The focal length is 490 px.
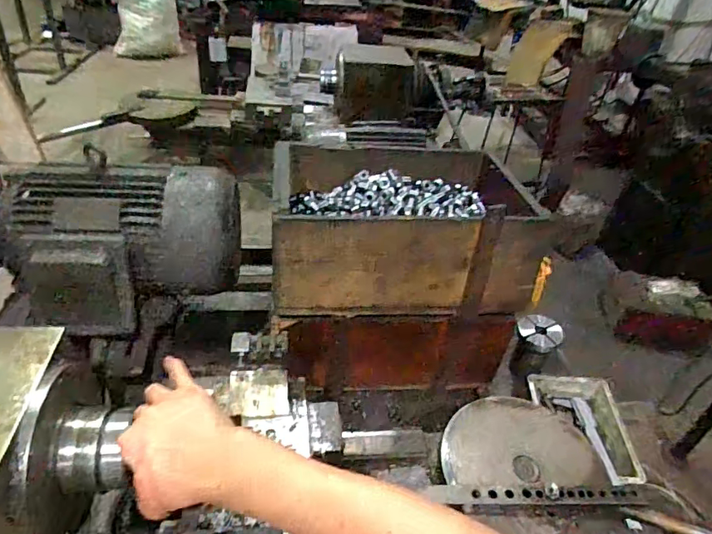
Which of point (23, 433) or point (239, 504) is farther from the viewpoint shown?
point (23, 433)

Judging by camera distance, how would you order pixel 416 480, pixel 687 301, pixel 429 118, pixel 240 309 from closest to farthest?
1. pixel 416 480
2. pixel 240 309
3. pixel 429 118
4. pixel 687 301

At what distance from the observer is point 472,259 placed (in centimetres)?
65.2

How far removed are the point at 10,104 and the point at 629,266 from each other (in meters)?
2.27

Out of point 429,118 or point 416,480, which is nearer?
point 416,480

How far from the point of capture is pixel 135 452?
0.37 metres

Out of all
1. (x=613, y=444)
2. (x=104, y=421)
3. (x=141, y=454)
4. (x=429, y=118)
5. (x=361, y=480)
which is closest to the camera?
(x=361, y=480)

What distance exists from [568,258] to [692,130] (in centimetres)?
77.9

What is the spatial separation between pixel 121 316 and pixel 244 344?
0.17 meters

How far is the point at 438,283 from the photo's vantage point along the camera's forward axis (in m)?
0.65

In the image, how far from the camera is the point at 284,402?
0.57 metres

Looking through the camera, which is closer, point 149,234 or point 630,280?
point 149,234

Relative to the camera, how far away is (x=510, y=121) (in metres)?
2.48

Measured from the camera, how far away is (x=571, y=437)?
58.4 centimetres

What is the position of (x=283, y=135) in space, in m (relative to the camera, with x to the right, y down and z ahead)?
(-0.181, -0.327, 1.228)

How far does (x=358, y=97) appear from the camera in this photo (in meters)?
1.28

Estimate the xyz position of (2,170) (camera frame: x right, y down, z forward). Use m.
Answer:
(-0.613, -0.168, 0.855)

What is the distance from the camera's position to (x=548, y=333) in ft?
2.60

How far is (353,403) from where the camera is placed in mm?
773

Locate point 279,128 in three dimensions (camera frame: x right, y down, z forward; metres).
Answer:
(-0.189, -0.341, 1.213)

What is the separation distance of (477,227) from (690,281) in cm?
175.1

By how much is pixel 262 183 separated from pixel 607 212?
1947 mm

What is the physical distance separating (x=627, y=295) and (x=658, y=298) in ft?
0.61
